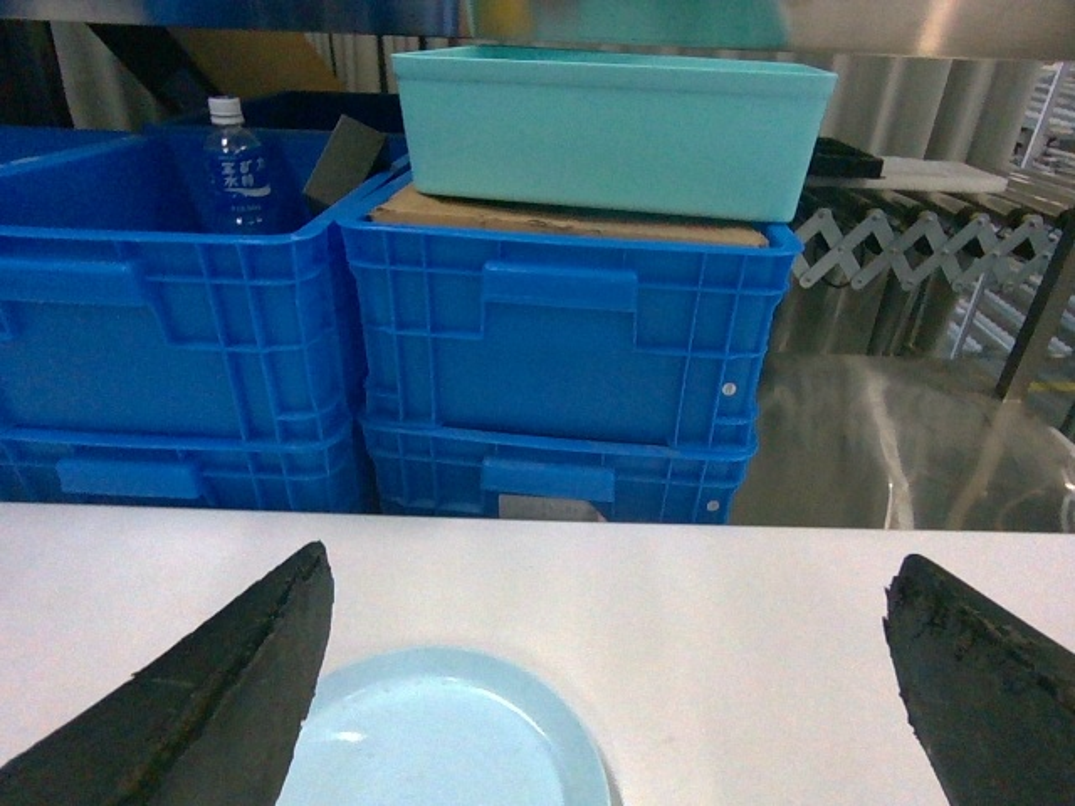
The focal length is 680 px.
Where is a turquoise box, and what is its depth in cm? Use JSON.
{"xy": [613, 126], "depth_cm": 48.5}
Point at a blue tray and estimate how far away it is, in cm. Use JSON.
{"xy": [437, 737], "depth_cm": 34.9}
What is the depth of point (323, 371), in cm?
48.7
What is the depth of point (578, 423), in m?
0.521
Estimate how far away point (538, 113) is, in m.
0.488
